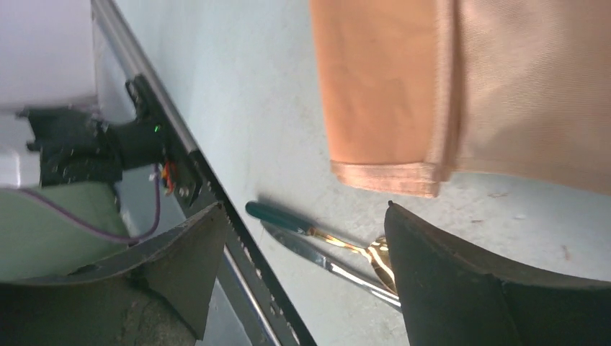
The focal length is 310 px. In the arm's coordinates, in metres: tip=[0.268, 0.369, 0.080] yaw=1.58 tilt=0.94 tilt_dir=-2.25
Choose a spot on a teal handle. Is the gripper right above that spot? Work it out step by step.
Teal handle: pixel (266, 213)
Spot straight below the gripper: (368, 181)
Error right in the image ≈ -0.117 m
Error up in the image ≈ -0.068 m
Image right, in the arm's axes = (cos(yaw), sin(yaw)) = (cos(1.58), sin(1.58)) = (-0.009, 1.000)
Image up, in the arm's axes = (-sin(yaw), cos(yaw)) = (-1.000, -0.009)
Move = error right × image right + error up × image up = -0.117 × (-0.009, 1.000) + (-0.068) × (-1.000, -0.009) = (0.069, -0.116) m
Target = tip + move = (0.268, 0.369) + (0.069, -0.116) = (0.337, 0.253) m
Distance to move = √(0.069² + (-0.116)²) = 0.135 m
Lined up (within 0.02 m)? 0.135 ≥ 0.02, so no
